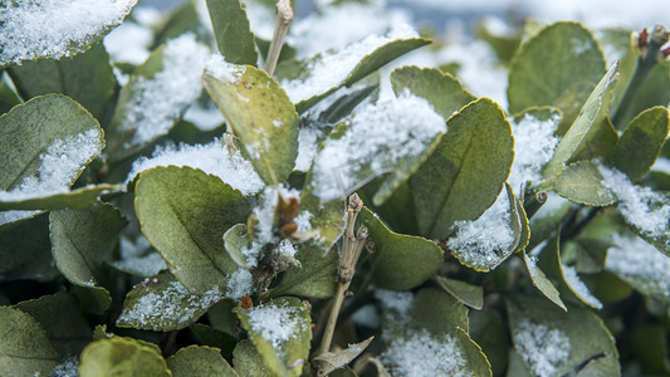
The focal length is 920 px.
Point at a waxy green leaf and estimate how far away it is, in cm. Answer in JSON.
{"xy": [190, 223], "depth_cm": 25.9}
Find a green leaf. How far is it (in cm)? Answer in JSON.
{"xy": [463, 169], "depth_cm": 27.7}
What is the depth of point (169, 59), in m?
0.328
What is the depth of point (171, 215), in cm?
25.5
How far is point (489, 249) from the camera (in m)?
0.274
